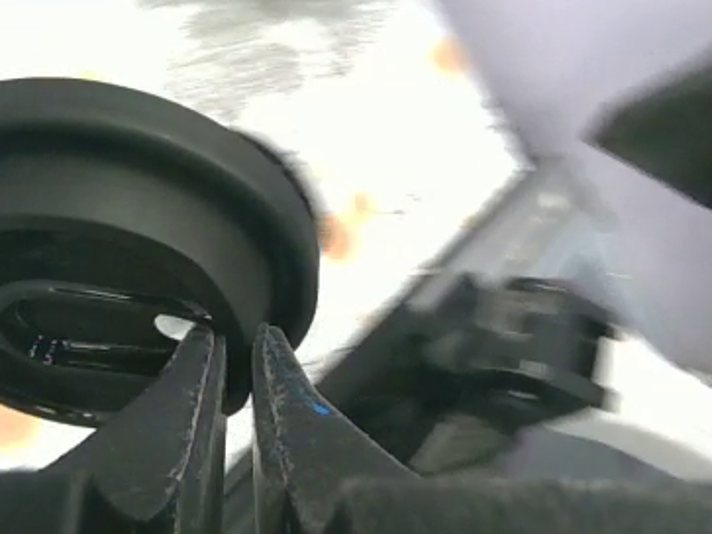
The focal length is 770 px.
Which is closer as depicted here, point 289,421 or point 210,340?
point 289,421

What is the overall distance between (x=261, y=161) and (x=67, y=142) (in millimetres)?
33

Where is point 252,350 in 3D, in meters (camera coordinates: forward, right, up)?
(0.138, -0.019, -0.015)

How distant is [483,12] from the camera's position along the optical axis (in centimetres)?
70.7

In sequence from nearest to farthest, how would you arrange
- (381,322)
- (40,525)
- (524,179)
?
1. (40,525)
2. (381,322)
3. (524,179)

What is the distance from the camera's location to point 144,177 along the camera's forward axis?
121mm

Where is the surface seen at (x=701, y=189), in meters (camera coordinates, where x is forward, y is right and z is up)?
(0.260, 0.108, 0.025)

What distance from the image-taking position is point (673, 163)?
249 mm

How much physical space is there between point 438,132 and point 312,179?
5.48 inches

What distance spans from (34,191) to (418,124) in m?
0.526

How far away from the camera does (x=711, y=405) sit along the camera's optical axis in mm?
494

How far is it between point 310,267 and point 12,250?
54 mm

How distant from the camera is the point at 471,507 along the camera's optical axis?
0.033m

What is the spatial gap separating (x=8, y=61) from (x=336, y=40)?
0.829 feet

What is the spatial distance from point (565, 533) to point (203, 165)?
0.323 feet

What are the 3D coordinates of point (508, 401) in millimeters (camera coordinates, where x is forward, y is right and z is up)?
(483, 91, -81)

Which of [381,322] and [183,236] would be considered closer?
[183,236]

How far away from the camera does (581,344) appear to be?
46.9 centimetres

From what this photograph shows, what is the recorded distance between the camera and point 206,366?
0.116 metres

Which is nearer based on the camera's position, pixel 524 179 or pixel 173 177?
pixel 173 177

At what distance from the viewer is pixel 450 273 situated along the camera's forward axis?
0.610 m

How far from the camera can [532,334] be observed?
469 mm

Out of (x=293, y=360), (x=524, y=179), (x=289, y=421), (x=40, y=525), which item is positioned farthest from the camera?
(x=524, y=179)
